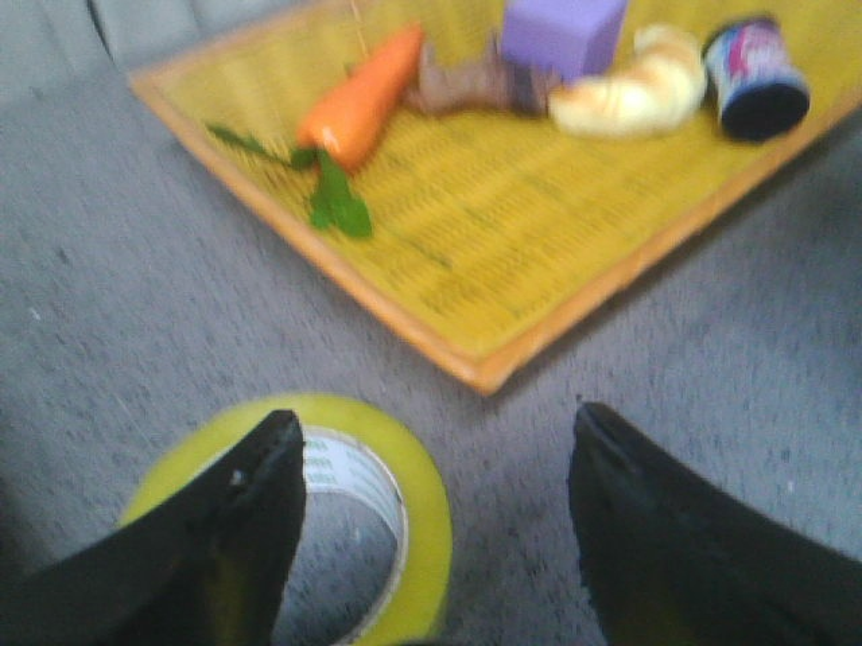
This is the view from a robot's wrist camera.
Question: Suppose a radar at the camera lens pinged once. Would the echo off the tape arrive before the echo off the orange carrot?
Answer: yes

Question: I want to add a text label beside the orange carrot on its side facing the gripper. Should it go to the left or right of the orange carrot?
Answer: right

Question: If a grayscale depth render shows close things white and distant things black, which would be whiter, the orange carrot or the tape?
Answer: the tape

